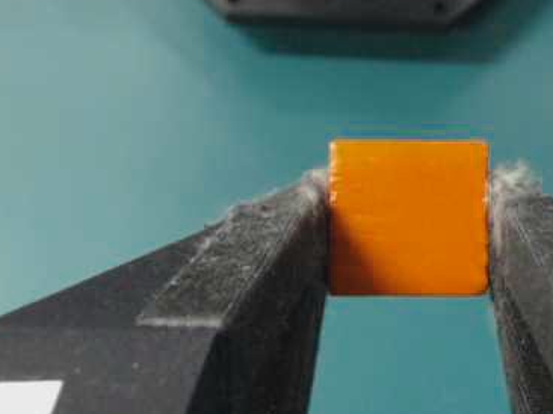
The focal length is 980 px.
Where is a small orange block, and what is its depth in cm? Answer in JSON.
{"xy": [410, 216], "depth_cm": 15.5}
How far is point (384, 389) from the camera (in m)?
0.300
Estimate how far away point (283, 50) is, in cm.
35.7
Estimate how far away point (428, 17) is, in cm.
34.6
